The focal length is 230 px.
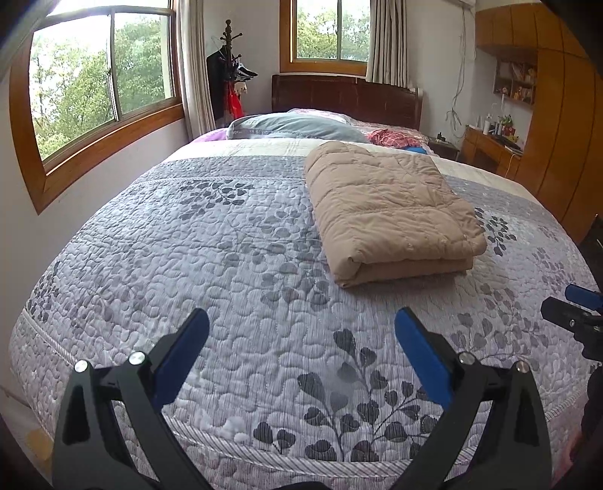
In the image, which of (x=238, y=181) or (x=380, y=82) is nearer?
(x=238, y=181)

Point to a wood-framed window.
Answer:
(102, 83)

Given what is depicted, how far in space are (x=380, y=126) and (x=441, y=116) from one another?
3.263ft

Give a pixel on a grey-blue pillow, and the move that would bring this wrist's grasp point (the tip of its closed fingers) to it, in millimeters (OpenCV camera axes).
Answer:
(294, 126), offset (-38, -635, 903)

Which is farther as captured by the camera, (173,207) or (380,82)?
(380,82)

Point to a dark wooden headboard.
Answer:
(347, 96)

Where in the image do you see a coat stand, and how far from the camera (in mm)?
(230,72), 1723 mm

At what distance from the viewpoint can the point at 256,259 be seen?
1.086ft

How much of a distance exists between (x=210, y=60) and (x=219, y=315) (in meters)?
2.366

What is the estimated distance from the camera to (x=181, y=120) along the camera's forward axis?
5.152 ft

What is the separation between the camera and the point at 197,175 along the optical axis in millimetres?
576

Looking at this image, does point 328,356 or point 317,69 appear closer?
point 328,356

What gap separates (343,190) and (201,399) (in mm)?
312

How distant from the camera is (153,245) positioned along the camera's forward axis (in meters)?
0.364

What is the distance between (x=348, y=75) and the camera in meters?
2.155

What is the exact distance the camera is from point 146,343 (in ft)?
0.717

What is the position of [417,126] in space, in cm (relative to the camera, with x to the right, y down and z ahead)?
(145.2, -154.0, 236.0)

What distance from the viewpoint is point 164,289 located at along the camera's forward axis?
28.8cm

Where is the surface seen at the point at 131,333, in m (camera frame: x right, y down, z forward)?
(-0.225, 0.113, 0.228)

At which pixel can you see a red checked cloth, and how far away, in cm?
[392,137], 160.9 cm

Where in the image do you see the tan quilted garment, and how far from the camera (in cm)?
[388, 211], 27.8 cm

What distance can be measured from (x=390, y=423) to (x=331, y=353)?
0.097 meters

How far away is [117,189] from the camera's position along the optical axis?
1.112m
